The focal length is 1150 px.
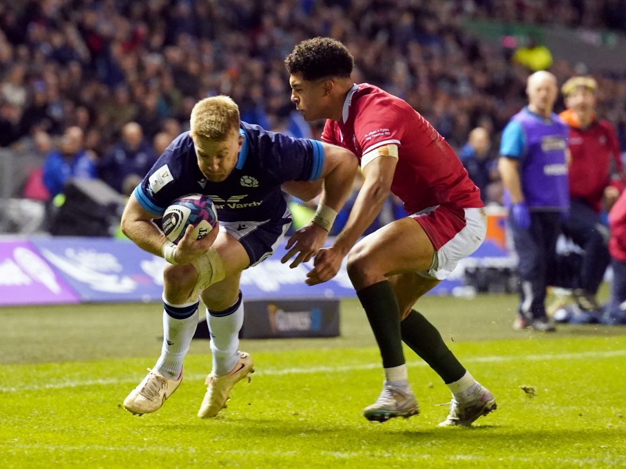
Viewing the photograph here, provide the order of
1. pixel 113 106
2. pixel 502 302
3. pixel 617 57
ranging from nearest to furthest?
1. pixel 502 302
2. pixel 113 106
3. pixel 617 57

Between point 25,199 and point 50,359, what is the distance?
297 inches

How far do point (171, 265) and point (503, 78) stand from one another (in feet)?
80.8

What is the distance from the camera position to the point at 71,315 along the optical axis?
481 inches

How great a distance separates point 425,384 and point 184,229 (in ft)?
9.12

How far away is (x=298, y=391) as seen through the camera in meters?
7.10

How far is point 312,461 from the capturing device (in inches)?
185

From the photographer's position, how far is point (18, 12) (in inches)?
754

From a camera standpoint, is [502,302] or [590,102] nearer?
[590,102]

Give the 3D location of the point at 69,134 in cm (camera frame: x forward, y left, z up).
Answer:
(1629, 346, 143)

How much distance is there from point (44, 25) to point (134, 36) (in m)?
1.99

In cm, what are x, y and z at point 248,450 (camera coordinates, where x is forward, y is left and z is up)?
(497, 28, -94)

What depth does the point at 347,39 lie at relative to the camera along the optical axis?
25.9 m

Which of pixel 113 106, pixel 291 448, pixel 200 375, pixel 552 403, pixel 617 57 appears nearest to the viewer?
pixel 291 448

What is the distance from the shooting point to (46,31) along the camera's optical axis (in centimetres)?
1900

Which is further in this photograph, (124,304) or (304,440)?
(124,304)

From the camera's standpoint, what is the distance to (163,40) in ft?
70.7

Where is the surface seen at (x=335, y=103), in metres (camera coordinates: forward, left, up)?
(5.81, -0.11, 0.66)

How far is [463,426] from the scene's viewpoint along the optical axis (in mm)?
5852

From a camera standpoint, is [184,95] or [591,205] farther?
[184,95]

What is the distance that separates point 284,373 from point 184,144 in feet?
9.12

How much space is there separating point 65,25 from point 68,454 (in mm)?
15576

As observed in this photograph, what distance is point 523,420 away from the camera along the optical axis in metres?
6.03
